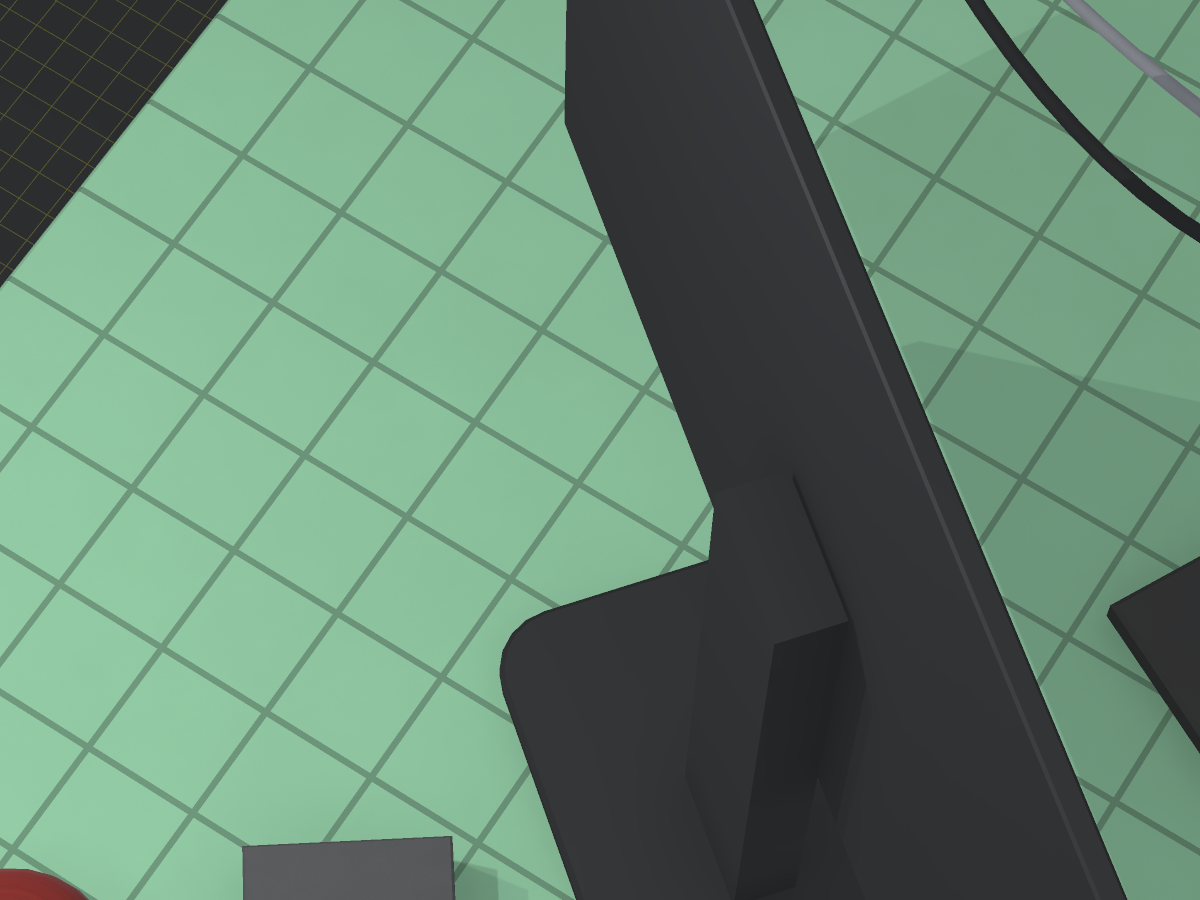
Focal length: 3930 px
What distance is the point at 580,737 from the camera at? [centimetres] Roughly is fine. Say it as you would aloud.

One hundred fifty-one centimetres.

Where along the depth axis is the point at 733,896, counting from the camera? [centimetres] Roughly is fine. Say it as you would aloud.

One hundred forty-seven centimetres.

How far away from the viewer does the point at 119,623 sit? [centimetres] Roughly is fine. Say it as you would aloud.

One hundred fifty-four centimetres.

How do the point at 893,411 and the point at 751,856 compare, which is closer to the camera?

The point at 893,411.

